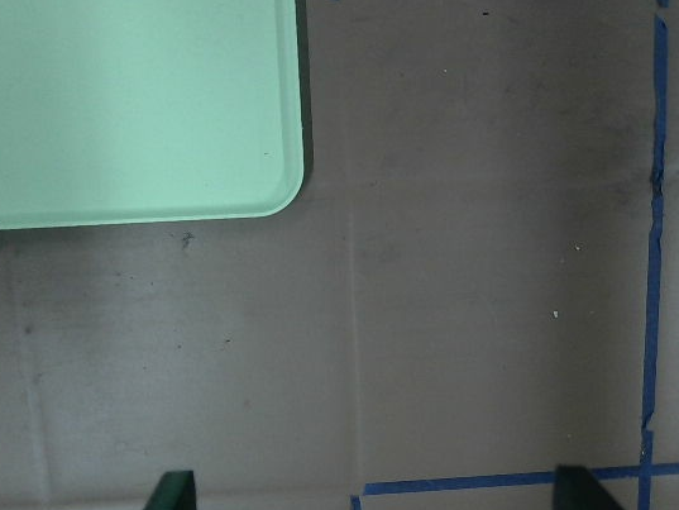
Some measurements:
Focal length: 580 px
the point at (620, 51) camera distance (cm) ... 43
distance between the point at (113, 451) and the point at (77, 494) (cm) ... 5
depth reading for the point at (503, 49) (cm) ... 42
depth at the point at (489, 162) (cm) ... 44
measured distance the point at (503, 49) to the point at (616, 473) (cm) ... 35
